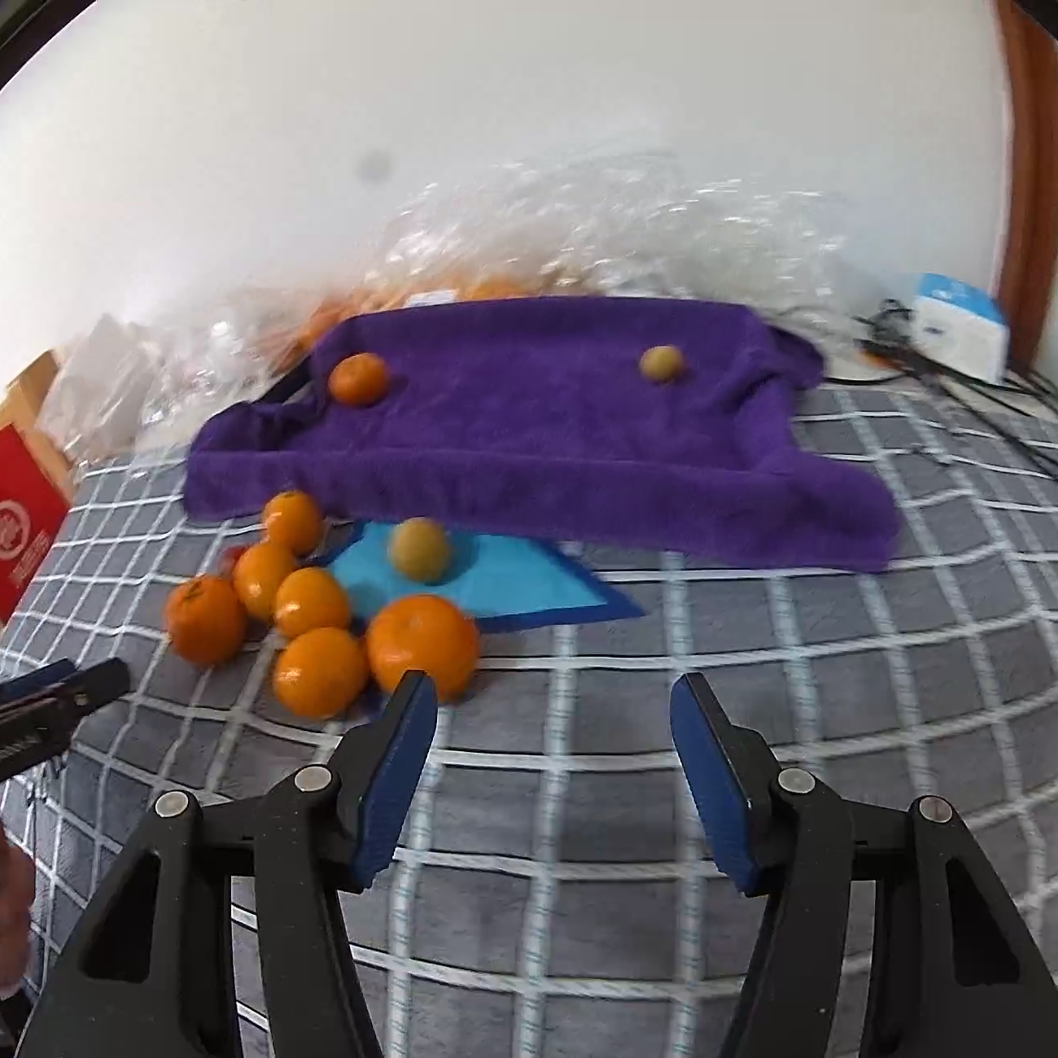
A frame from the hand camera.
**Could you check which is nearer to the camera, the purple towel or the tan round fruit at (417, 545)?
a) the purple towel b) the tan round fruit**
b

**The tan round fruit at (417, 545): how wide?
a) 1.1 inches b) 0.5 inches**
a

**What's the range from the camera to the yellow-green fruit at (662, 361)?
a) 4.3 inches b) 17.8 inches c) 6.9 inches d) 11.1 inches**
d

